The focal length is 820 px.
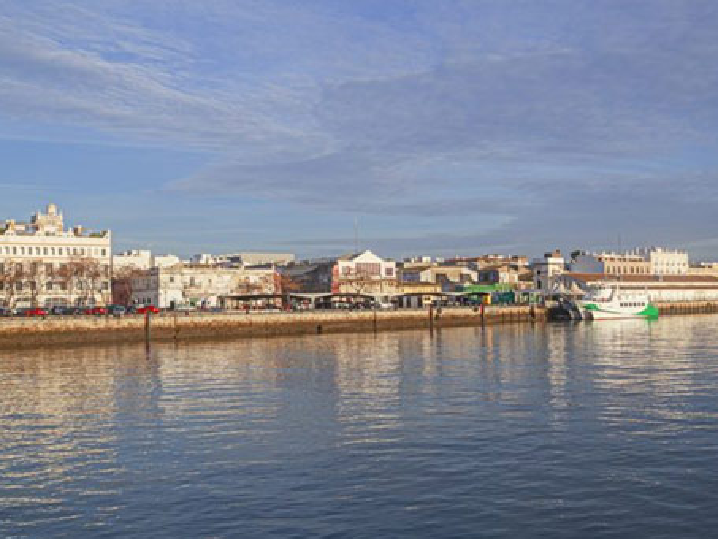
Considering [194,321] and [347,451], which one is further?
[194,321]

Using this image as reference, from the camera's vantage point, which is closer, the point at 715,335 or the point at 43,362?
the point at 43,362

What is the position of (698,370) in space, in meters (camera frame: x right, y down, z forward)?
(14.83, 4.41, 34.71)

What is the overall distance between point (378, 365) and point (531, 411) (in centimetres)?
1785

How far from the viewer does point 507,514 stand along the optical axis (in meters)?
12.4

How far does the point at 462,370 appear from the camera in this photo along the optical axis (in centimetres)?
3736

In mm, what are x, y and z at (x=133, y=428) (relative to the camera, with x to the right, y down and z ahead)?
(-5936, 4238, 21769)

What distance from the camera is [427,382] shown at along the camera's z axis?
105 feet

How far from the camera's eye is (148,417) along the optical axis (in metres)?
23.7

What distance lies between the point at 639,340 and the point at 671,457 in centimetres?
4745

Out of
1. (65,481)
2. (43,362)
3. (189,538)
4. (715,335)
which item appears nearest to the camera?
(189,538)

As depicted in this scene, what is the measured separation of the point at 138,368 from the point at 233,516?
29.6 m

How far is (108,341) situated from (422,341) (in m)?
24.1

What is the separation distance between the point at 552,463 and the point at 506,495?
2.79m

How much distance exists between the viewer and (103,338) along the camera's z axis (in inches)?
2495

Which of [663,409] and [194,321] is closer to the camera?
[663,409]

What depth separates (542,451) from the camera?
1734 centimetres

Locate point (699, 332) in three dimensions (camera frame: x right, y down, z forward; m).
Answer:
(30.18, 5.56, 70.42)

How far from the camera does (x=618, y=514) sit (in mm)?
12124

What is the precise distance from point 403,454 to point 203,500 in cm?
513

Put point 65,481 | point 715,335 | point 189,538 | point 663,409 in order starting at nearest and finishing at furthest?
point 189,538, point 65,481, point 663,409, point 715,335

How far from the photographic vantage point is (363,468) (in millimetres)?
16161

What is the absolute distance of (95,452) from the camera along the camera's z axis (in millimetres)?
18544
